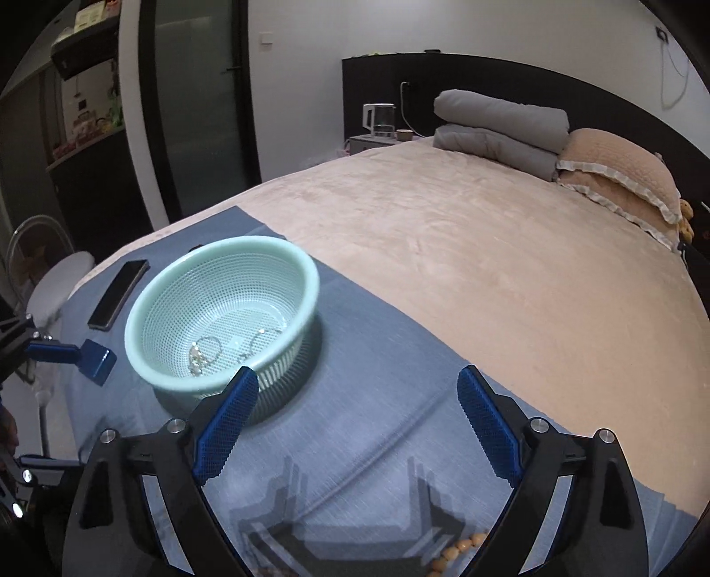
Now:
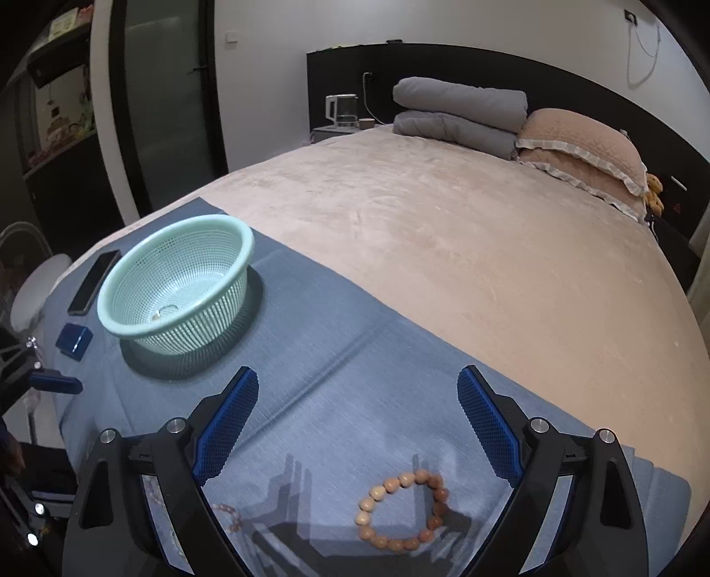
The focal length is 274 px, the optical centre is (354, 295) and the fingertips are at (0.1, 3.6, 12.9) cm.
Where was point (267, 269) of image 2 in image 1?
[325, 303]
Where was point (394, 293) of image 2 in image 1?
[468, 342]
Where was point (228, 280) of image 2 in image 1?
[297, 330]
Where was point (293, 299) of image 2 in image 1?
[360, 344]
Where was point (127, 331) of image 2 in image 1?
[164, 383]
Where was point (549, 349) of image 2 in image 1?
[604, 399]
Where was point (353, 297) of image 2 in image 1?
[426, 346]
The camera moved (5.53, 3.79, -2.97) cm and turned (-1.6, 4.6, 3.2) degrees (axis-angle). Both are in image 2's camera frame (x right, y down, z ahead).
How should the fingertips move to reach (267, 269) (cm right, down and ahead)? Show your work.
Same point in image 1: (325, 303)
Lens distortion: too large to triangulate
Depth by eye ≈ 35.1 cm
Right of the camera ≈ -11.5 cm
Down from the camera ≈ -3.4 cm
From the fingertips = (right, down, depth) − fingertips = (-11.5, -3.4, 35.1) − (0.1, 3.6, 12.9) = (-11.6, -7.0, 22.2) cm
If I closed now, would that point be between the fingertips? no
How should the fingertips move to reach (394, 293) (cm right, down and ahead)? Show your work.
Same point in image 1: (468, 342)
Lens distortion: too large to triangulate
Depth by eye ≈ 31.7 cm
Right of the camera = (x − centre x) × depth / focal length = (394 − 354) × 31.7 / 274 = 4.6 cm
Down from the camera = (y − centre y) × depth / focal length = (293 − 295) × 31.7 / 274 = -0.2 cm
From the fingertips = (right, down, depth) − fingertips = (4.6, -0.2, 31.7) − (0.1, 3.6, 12.9) = (4.5, -3.8, 18.8) cm
If I closed now, would that point be between the fingertips? no
